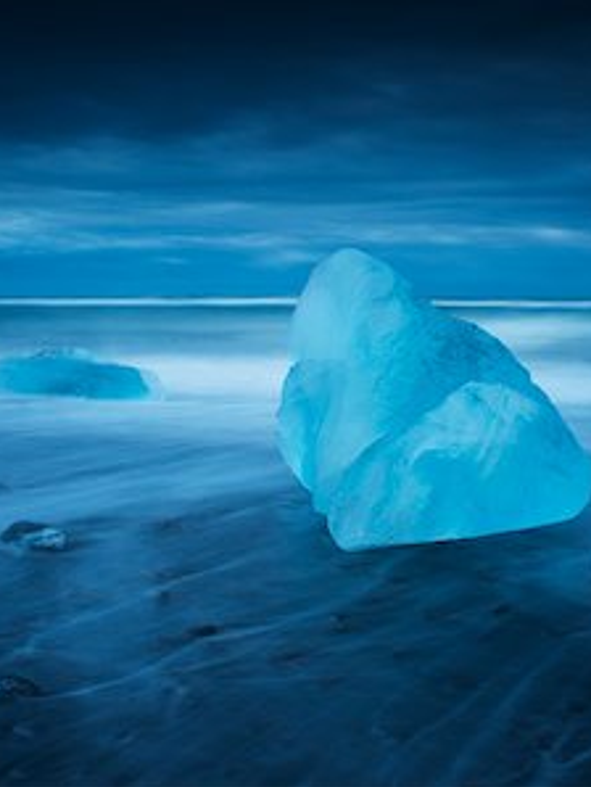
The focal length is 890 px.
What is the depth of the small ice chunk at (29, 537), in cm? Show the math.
Endpoints: (1, 532), (68, 541)
Real size ≈ 31.3 cm
Size in pixels = √((68 − 1)² + (541 − 532)²) = 68 px
Depth = focal length × real size ÷ size in pixels = 890 × 31.3 ÷ 68 = 409.7 cm
